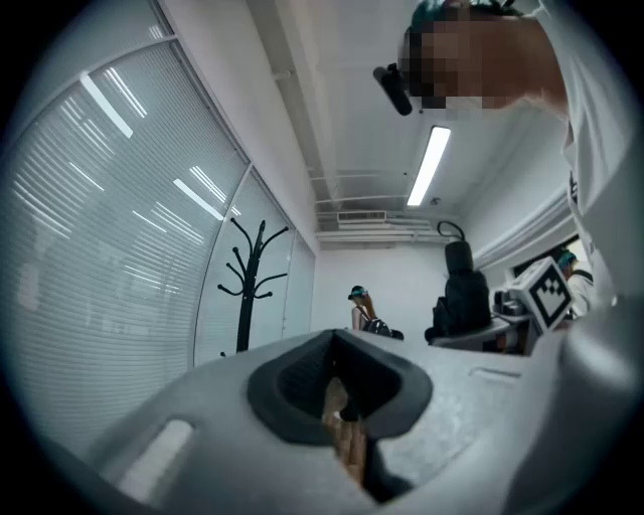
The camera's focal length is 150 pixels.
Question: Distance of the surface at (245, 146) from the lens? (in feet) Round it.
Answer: 4 feet

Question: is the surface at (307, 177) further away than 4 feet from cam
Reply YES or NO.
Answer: YES

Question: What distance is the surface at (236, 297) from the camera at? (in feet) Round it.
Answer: 4 feet

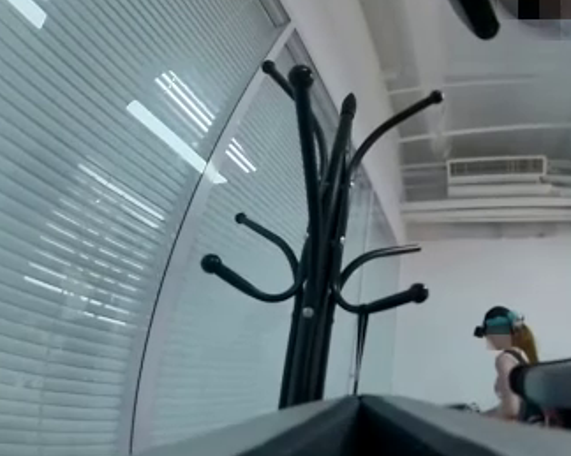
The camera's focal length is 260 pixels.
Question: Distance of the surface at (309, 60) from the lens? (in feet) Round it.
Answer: 4 feet

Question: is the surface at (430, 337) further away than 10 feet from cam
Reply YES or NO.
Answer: NO

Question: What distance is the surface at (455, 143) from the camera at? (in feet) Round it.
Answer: 8 feet

